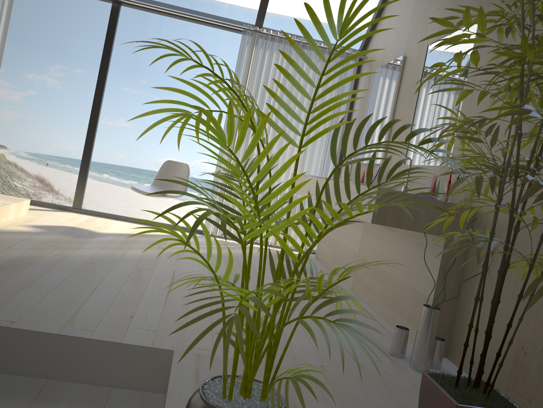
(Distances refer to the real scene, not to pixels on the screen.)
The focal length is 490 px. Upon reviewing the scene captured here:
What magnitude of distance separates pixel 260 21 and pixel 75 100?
35.2ft

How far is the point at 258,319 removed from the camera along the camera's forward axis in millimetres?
1151

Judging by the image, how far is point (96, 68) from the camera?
13.9 m

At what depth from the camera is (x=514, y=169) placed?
4.70ft

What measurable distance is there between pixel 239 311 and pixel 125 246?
8.66 feet

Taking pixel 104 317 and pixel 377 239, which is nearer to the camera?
pixel 104 317

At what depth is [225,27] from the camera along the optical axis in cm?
472

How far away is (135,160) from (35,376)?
1330 cm

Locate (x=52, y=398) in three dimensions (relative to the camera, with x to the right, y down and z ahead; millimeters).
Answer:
(-763, 675, 1748)

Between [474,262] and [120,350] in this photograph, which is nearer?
[120,350]

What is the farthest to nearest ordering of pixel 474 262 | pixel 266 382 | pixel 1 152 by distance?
1. pixel 1 152
2. pixel 474 262
3. pixel 266 382

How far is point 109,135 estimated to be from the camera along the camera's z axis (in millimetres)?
14324

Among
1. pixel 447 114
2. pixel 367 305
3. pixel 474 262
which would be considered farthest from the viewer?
pixel 367 305

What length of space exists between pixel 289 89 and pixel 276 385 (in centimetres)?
347

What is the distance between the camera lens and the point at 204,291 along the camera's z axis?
1.02 metres

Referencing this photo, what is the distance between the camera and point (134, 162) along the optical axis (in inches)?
576

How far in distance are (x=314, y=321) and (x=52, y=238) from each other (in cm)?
282

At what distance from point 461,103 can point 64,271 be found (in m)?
2.42

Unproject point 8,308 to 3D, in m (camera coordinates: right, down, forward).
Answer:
(-1.07, 0.42, 2.01)

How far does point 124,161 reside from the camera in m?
14.5

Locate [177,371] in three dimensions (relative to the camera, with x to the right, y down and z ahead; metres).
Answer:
(-0.33, 0.59, 1.76)

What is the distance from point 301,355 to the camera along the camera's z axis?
2.15 m

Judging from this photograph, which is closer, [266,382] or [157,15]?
[266,382]
